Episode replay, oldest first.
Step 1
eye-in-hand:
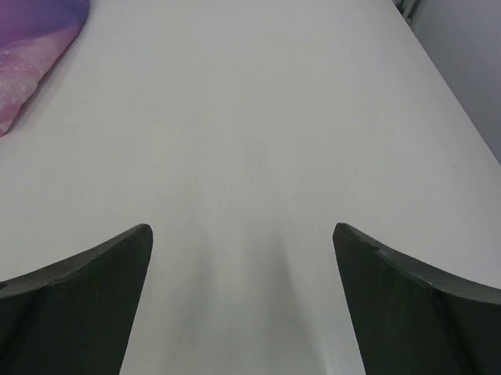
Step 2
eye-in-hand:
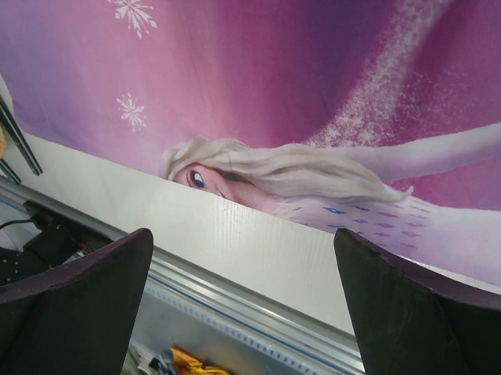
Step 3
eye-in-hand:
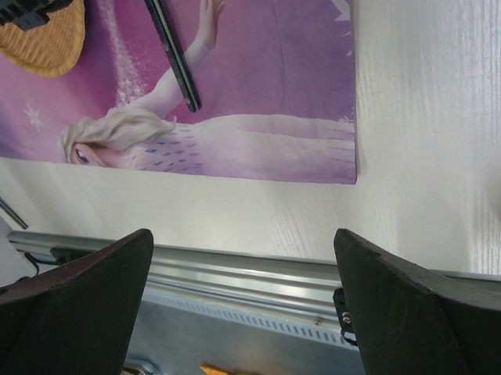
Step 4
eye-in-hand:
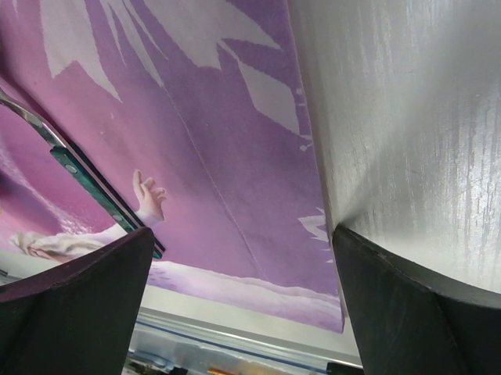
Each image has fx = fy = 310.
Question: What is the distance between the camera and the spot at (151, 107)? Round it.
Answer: Looks like 12 cm.

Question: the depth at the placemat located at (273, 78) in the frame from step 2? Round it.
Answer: I'd estimate 19 cm.

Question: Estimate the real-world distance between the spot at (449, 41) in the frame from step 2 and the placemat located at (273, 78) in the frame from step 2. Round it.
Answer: About 9 cm.

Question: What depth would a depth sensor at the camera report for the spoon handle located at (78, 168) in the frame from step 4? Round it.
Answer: It's about 16 cm away.

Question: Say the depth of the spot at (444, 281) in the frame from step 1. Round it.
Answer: Somewhere near 8 cm.

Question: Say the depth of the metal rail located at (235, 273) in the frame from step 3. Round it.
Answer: The camera is 42 cm from the metal rail located at (235, 273) in the frame from step 3.

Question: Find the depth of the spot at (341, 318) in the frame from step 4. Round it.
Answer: Around 22 cm.

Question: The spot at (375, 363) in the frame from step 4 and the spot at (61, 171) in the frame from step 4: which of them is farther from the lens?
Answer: I'd go with the spot at (61, 171) in the frame from step 4.

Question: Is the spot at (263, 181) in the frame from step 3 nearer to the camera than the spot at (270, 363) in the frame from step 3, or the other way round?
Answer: That's the spot at (263, 181) in the frame from step 3.

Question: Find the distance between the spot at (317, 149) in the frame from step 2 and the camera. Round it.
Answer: Close to 21 cm.

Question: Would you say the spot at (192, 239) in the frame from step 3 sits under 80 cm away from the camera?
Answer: yes

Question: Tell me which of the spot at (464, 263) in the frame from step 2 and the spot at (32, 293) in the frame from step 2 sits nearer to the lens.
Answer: It's the spot at (32, 293) in the frame from step 2.

